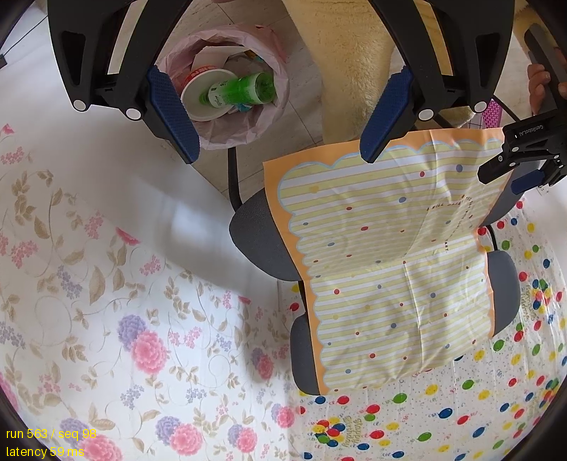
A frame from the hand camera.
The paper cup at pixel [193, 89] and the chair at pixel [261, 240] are 36.5 centimeters apart.
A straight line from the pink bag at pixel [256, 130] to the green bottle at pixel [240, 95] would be 8.7 centimeters long.
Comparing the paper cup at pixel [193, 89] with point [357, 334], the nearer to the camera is the paper cup at pixel [193, 89].
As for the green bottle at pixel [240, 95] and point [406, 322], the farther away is point [406, 322].
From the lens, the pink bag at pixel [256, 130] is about 44.2 centimeters away.
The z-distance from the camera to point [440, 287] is 46.3 centimeters.
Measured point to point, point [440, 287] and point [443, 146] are 39.8 centimeters apart.
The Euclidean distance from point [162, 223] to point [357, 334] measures 64.1 centimeters.
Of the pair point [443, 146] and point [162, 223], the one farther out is point [162, 223].
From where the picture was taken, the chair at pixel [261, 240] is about 40.5 centimeters away.
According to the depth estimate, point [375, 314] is 50.8 centimeters from the camera.
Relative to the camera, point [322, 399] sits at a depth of 63.9 centimeters.
